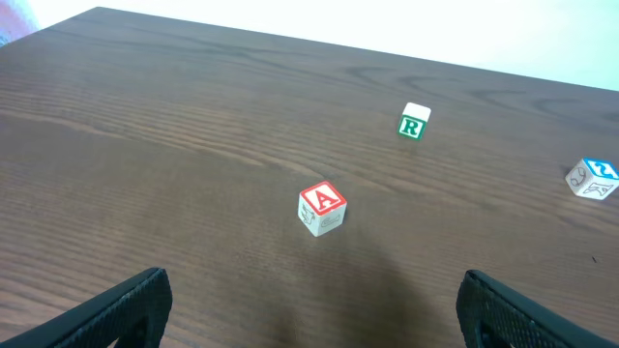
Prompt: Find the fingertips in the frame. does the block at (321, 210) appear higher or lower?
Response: higher

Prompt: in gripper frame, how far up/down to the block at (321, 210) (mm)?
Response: 66 mm down

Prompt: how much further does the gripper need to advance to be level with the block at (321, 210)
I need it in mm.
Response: 146 mm

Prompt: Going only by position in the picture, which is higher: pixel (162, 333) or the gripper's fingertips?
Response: the gripper's fingertips

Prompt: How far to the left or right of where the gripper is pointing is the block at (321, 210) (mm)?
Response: 8 mm to the right

